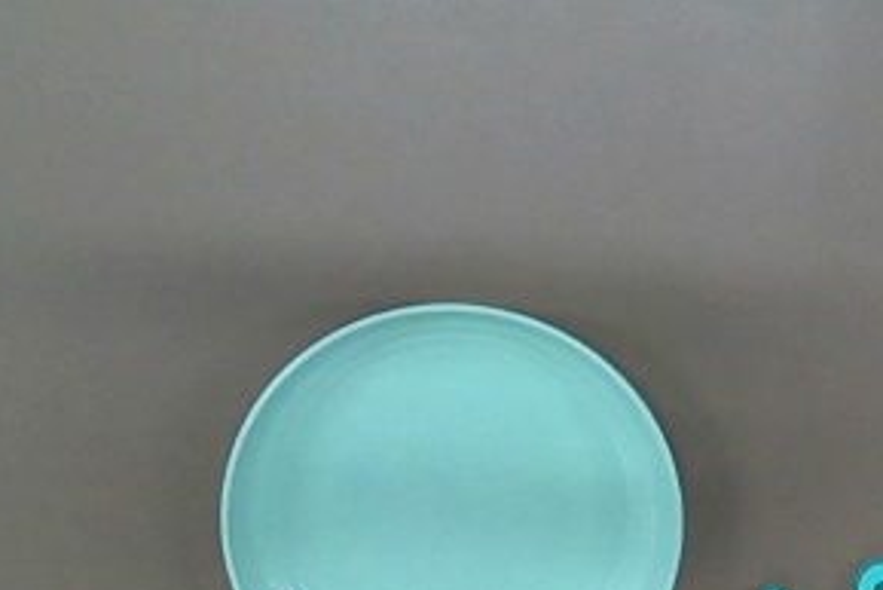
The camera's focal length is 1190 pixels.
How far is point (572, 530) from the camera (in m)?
0.53
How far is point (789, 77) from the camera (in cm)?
49.4
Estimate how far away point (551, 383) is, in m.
0.52
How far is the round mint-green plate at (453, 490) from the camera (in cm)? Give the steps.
Actual size ~ 19.7 cm
Edges: (224, 521), (679, 521)
Size in the image = 679 - 224 = 455 px
Distance from the camera = focal length * actual size / size in the image = 1190 * 19.7 / 455 = 51.5 cm
